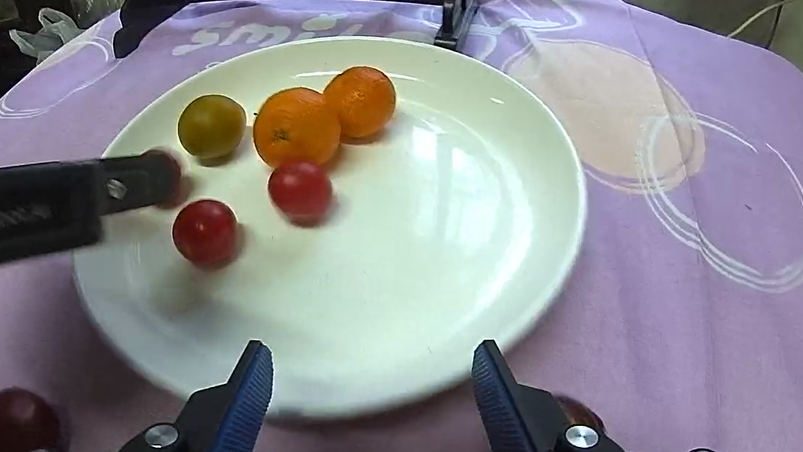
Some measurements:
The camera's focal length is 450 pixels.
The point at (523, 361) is 0 centimeters above the table.
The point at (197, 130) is 3 centimeters above the table.
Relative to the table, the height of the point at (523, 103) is 2 centimeters.
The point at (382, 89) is 3 centimeters above the table.
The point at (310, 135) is 3 centimeters above the table.
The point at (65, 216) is 11 centimeters above the table.
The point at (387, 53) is 2 centimeters above the table.
